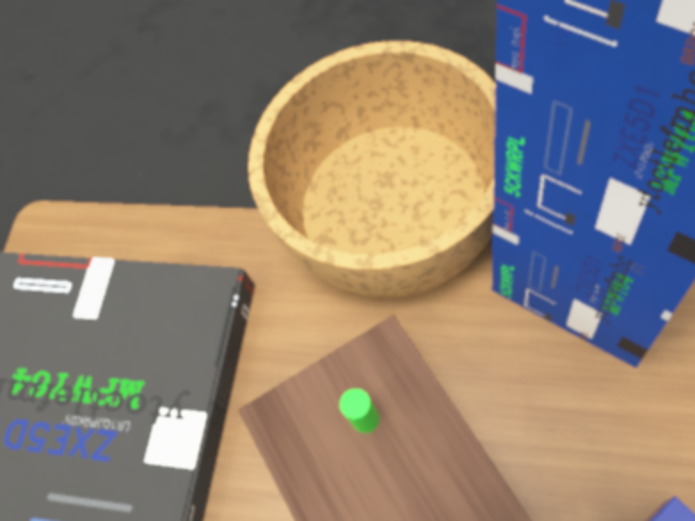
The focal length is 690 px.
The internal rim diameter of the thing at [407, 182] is 7.5 cm.
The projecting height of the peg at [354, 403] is 1.9 cm.
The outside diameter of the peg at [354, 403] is 0.8 cm.
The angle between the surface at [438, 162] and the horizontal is 0 degrees.
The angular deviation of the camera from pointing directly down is 29 degrees.
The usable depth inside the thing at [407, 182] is 3.3 cm.
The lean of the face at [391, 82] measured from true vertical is 6 degrees.
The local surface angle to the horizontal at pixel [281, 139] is 87 degrees.
